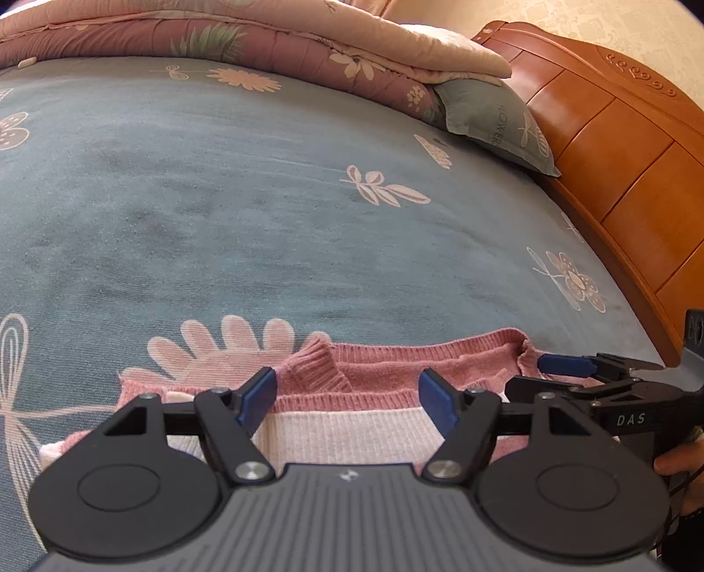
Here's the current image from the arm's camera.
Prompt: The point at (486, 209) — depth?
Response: The camera is 483 mm from the point at (486, 209).

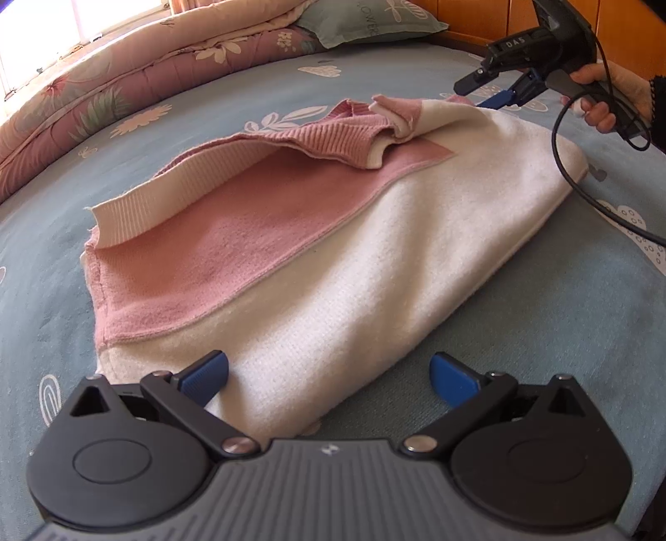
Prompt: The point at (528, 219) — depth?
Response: The camera is 189 mm from the point at (528, 219).

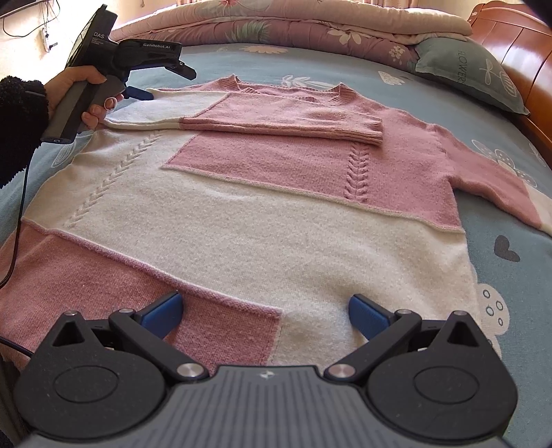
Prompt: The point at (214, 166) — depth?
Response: The camera is 224 mm from the point at (214, 166).

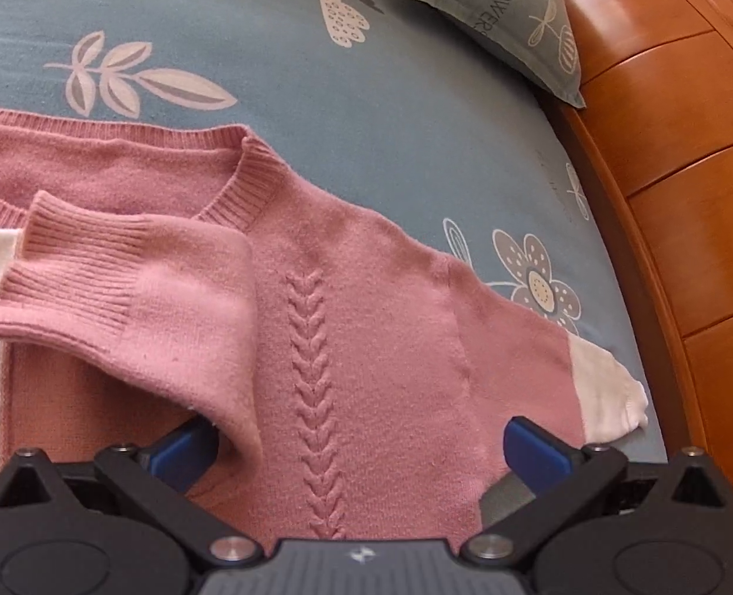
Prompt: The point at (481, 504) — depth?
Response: The camera is 253 mm from the point at (481, 504).

